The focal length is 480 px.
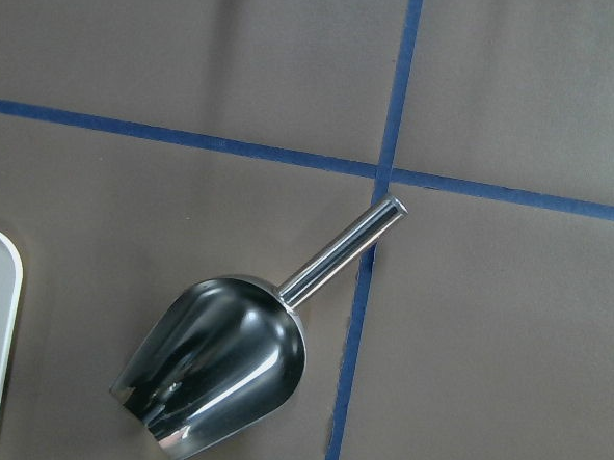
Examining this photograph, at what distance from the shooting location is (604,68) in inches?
13.56

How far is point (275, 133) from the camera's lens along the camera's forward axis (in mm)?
347

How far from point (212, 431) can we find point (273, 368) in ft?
0.21

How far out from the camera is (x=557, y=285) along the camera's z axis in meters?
0.35

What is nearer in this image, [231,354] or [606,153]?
[231,354]

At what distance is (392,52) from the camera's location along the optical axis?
34.5 cm

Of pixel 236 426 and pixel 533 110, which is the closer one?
pixel 236 426

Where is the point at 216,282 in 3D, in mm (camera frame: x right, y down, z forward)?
(-58, 34, 309)

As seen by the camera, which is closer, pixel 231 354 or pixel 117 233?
pixel 231 354

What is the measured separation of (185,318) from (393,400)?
0.16 meters

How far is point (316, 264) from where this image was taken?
0.30 meters

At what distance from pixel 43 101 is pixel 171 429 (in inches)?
9.97

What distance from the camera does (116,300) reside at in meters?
0.35

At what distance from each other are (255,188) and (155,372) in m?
0.14

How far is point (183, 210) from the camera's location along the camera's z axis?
34.9 cm

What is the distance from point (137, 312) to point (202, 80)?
17.6 centimetres

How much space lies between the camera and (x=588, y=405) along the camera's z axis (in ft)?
1.15

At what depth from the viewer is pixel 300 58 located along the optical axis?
13.59 inches

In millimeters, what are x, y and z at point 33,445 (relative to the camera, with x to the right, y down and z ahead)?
(-203, 160, 354)

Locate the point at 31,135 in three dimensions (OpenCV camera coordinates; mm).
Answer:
(-201, -69, 348)

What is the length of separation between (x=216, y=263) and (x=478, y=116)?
0.711ft
